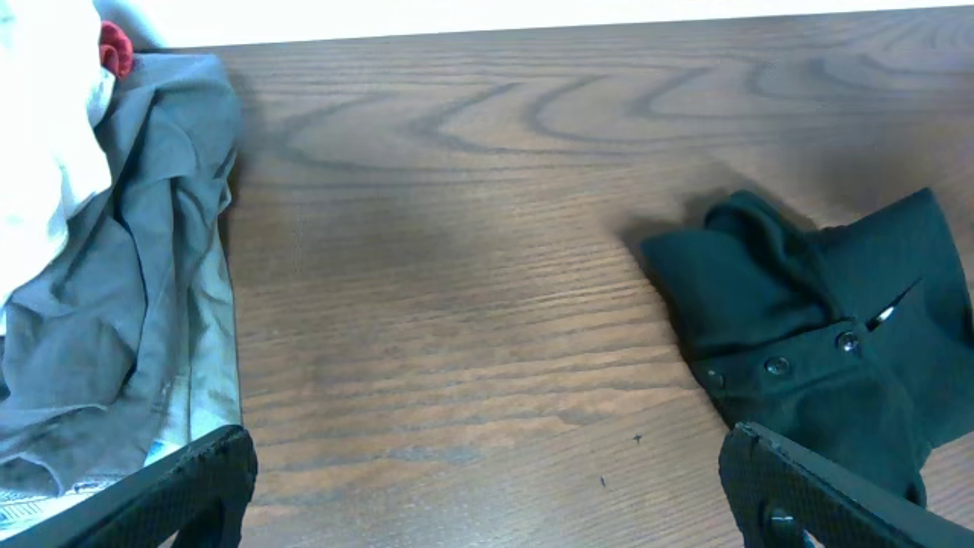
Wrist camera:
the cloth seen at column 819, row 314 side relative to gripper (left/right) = right
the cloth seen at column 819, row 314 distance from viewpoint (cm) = 33
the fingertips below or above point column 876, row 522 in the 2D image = above
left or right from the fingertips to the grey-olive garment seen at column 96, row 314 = left
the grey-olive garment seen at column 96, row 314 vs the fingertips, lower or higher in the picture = higher
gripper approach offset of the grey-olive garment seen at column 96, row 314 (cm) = 12
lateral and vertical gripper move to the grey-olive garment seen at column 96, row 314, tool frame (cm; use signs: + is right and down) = -18, 4
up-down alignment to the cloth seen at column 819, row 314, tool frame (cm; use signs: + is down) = 9
